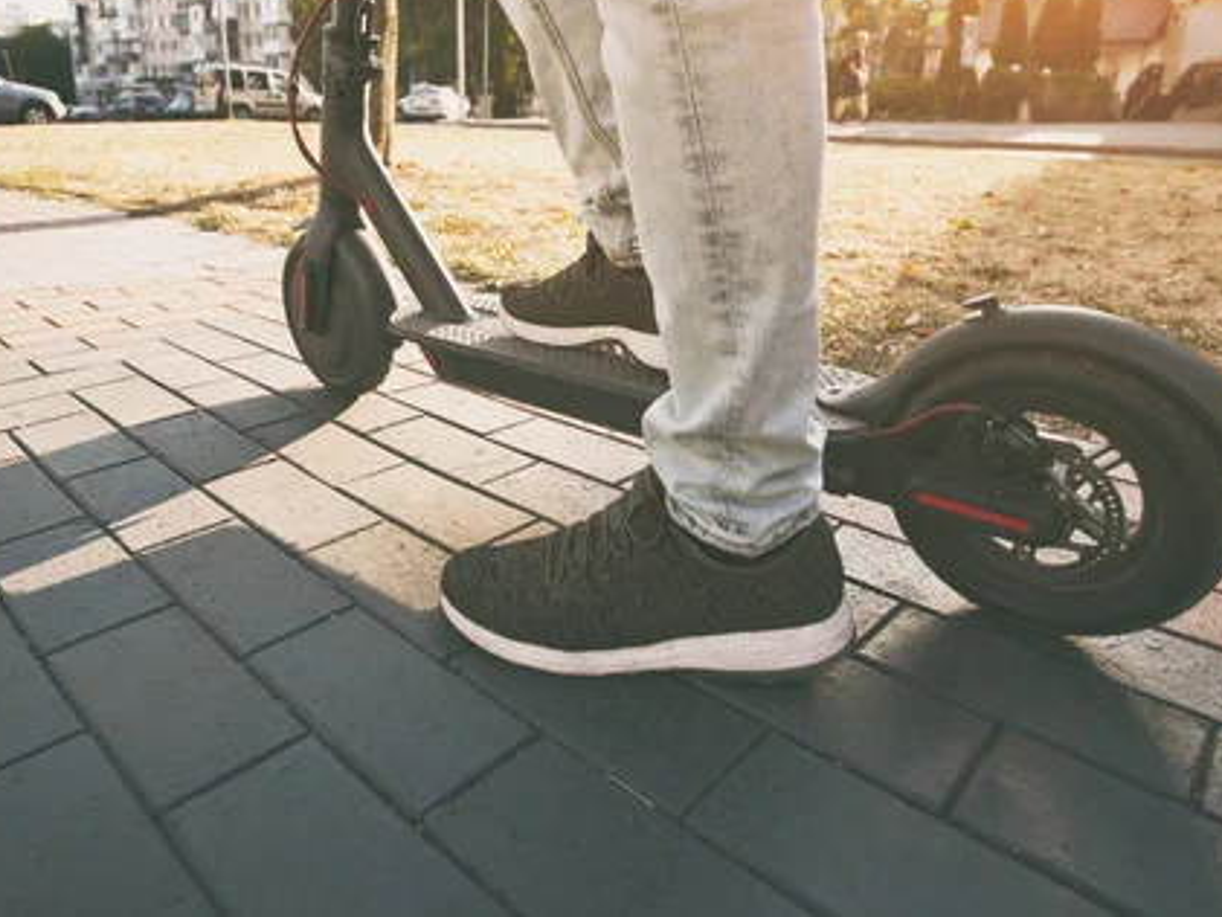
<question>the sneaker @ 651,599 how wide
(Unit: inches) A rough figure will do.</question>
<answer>Somewhere near 5 inches.</answer>
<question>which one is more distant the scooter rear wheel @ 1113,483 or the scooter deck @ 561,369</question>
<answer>The scooter deck is more distant.</answer>
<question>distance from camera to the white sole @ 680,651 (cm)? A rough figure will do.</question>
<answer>Looks like 69 centimeters.</answer>
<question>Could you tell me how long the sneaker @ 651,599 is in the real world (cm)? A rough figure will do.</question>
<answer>It comes to about 26 centimeters.</answer>
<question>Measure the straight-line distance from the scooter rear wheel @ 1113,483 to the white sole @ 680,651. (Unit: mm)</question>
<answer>Roughly 308 millimeters in a straight line.</answer>
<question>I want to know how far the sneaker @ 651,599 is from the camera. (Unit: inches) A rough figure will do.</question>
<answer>Close to 27 inches.</answer>
